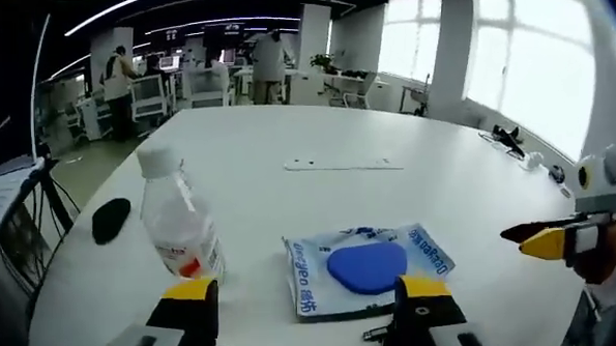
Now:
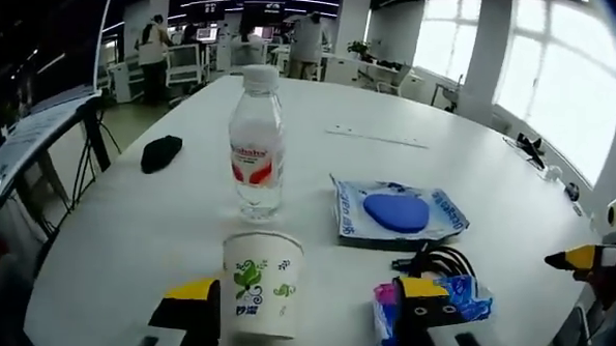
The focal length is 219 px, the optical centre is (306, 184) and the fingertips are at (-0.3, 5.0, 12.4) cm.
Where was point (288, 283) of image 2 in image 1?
out of view
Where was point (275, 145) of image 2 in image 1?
[197, 237]
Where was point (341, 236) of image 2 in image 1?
[300, 316]
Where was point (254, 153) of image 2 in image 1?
[173, 252]
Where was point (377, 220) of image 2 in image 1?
[344, 284]
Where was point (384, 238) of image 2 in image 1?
[352, 310]
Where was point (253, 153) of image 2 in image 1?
[172, 252]
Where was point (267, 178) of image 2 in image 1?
[198, 270]
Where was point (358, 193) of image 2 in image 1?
[319, 251]
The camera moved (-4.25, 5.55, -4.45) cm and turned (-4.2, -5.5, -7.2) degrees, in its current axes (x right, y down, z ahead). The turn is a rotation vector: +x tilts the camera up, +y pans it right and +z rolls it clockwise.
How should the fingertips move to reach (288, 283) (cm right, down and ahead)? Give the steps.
Match in image 1: out of view, so can't triangulate
Estimated depth ≈ 14.8 cm
Right of the camera ≈ -1.4 cm
Down from the camera ≈ 7.2 cm
From the fingertips = (right, down, depth) − fingertips = (-1.4, 7.2, 14.8) − (-0.3, 5.0, 12.4) = (-1.1, 2.2, 2.4) cm
Between the fingers? no
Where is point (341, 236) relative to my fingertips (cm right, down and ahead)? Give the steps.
Match in image 1: (300, 316)
Lens distortion: too large to triangulate
Estimated depth ≈ 24.3 cm
Right of the camera = (x − centre x) × depth / focal length = (341 − 306) × 24.3 / 219 = 3.9 cm
Down from the camera = (y − centre y) × depth / focal length = (236 − 184) × 24.3 / 219 = 5.8 cm
From the fingertips = (right, down, depth) − fingertips = (3.9, 5.8, 24.3) − (-0.3, 5.0, 12.4) = (4.2, 0.8, 11.9) cm
Between the fingers? no
